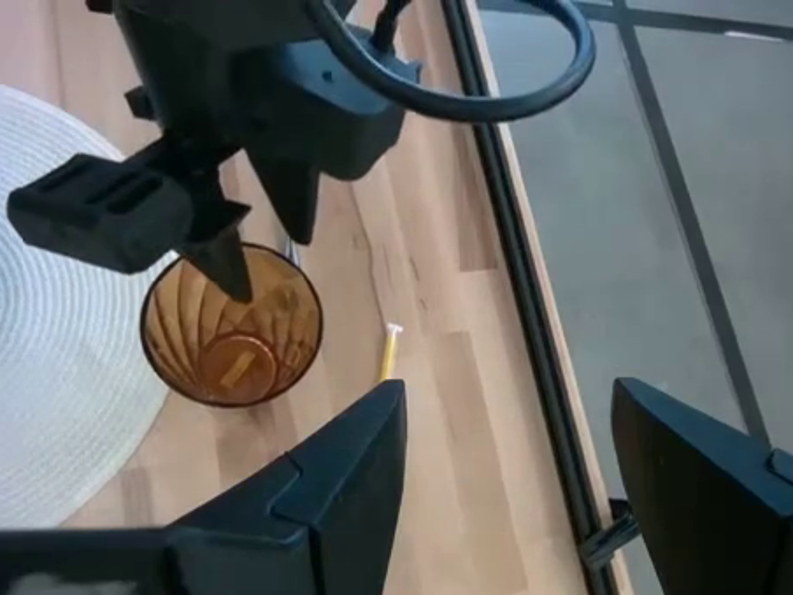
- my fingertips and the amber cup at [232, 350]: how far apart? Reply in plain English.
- The fingertips are 38.1 cm from the amber cup at [232, 350].
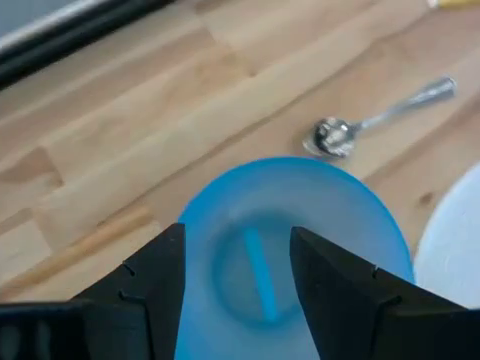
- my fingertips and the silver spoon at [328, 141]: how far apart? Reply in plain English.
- The fingertips are 20.8 cm from the silver spoon at [328, 141].
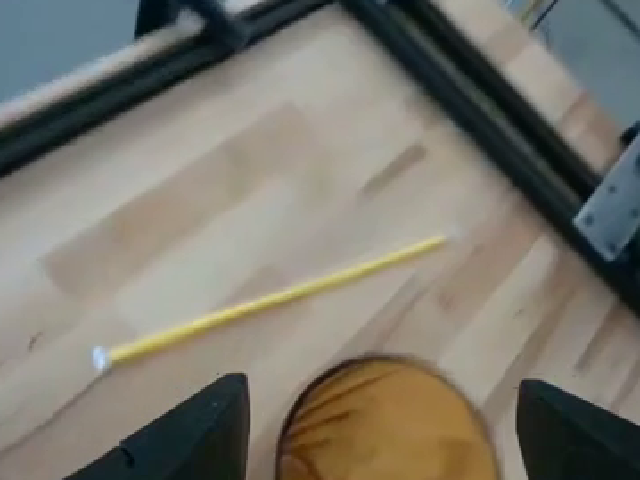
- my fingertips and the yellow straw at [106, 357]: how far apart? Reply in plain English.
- The fingertips are 26.0 cm from the yellow straw at [106, 357].
